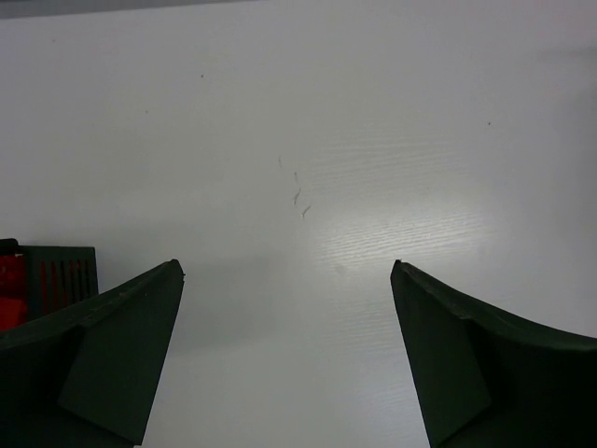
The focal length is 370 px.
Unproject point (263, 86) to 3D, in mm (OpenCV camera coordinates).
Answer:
(-40, -143, 376)

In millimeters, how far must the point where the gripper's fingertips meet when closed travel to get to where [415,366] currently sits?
60

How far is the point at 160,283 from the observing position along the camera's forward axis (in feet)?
0.42

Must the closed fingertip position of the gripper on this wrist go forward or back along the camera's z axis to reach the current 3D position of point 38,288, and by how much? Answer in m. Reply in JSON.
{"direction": "forward", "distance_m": 0.106}

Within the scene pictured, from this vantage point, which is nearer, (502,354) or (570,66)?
(502,354)

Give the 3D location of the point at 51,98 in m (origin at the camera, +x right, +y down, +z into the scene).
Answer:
(-0.248, -0.124, 0.358)

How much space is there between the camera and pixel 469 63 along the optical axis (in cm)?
39.8

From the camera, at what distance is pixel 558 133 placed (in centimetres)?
40.2

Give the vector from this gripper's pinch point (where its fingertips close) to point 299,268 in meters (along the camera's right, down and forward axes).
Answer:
(0.005, 0.026, 0.219)

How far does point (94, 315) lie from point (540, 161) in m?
0.45

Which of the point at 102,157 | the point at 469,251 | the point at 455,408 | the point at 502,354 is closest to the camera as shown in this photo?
the point at 502,354

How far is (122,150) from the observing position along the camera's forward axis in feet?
1.18

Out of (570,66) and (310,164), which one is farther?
(570,66)

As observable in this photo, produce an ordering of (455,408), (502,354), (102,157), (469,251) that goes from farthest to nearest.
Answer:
(469,251) > (102,157) > (455,408) > (502,354)

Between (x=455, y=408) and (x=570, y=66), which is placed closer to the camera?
(x=455, y=408)

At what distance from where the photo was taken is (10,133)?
0.35 m

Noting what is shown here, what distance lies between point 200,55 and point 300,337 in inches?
11.96

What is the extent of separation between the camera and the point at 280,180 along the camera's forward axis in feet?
1.22

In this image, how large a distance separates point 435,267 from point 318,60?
249mm

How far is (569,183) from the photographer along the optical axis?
1.310ft

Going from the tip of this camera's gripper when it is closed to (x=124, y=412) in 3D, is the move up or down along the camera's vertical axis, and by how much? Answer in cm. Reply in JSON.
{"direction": "down", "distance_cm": 3.4}

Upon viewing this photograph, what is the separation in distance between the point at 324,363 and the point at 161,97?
31.3 centimetres

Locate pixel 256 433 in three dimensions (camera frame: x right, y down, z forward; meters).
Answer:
(-0.044, 0.204, 0.354)

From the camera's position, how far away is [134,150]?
0.36 meters

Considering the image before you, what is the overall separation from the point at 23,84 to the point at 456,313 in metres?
0.44

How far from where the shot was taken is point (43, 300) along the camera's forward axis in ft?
0.85

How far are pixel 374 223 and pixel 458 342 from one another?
294mm
